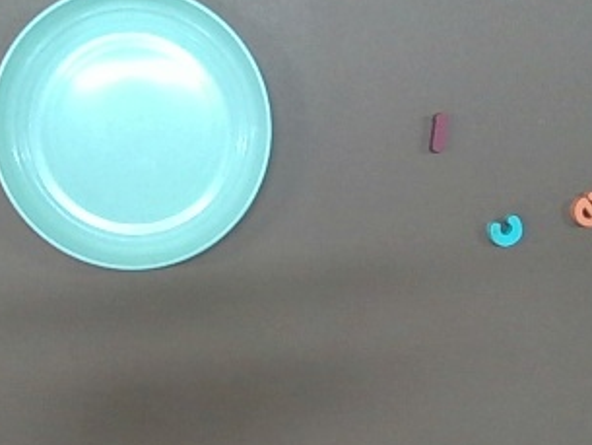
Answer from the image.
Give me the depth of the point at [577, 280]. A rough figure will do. approximately 608 millimeters
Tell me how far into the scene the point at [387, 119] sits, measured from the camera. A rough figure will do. approximately 571 millimeters
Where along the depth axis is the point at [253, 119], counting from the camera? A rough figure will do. approximately 540 millimeters
